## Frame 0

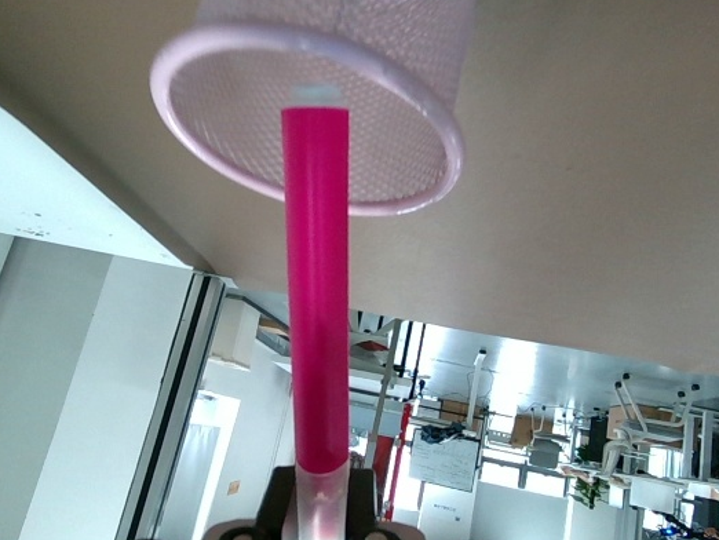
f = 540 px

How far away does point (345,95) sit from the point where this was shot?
7.3 in
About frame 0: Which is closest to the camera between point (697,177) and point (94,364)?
point (697,177)
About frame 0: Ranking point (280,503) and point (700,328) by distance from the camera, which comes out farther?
point (700,328)
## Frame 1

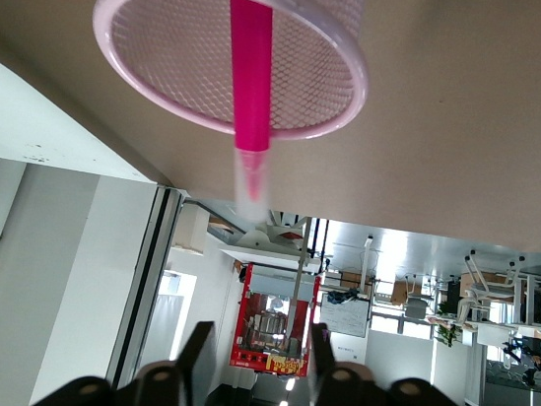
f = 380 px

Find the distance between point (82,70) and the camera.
13.7 in
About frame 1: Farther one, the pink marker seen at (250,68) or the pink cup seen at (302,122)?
the pink cup
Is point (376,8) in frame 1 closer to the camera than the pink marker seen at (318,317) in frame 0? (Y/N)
N
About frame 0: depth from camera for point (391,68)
4.7 in
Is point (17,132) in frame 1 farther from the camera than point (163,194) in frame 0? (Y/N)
Y
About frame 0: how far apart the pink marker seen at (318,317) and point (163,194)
16.9 in
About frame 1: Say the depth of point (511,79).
9.4 in
